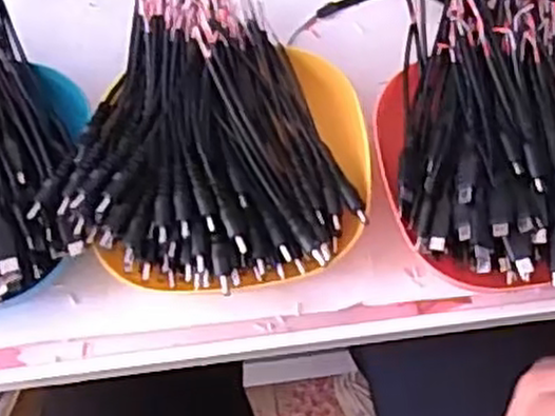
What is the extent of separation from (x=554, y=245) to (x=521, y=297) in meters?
0.042

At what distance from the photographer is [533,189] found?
1.240 feet

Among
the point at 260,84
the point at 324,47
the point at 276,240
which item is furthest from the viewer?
the point at 324,47

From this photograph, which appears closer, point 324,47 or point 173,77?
point 173,77

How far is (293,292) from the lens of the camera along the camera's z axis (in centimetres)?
40.5

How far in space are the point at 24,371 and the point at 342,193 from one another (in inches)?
6.87

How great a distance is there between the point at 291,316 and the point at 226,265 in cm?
4.7

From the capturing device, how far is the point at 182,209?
1.235 ft

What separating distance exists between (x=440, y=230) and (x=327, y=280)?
0.064 m

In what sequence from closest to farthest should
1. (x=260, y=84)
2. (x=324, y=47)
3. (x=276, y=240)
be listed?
(x=276, y=240) < (x=260, y=84) < (x=324, y=47)

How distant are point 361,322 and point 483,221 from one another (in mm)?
82

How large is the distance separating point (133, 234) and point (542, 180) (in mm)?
193

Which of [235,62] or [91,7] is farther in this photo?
[91,7]

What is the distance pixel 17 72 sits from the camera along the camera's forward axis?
0.436m

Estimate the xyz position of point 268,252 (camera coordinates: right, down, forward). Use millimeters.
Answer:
(-4, 21, 386)

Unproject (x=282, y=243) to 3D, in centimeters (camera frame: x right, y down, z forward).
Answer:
(0.3, 1.7, 38.5)

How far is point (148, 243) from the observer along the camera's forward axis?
15.06 inches

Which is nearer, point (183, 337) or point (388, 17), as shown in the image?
point (183, 337)

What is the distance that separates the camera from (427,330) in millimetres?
402

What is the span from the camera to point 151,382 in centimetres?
55.3

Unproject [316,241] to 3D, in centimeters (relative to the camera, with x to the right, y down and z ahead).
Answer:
(1.9, 1.6, 38.4)

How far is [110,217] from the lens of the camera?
376 millimetres

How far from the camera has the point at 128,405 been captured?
0.546m
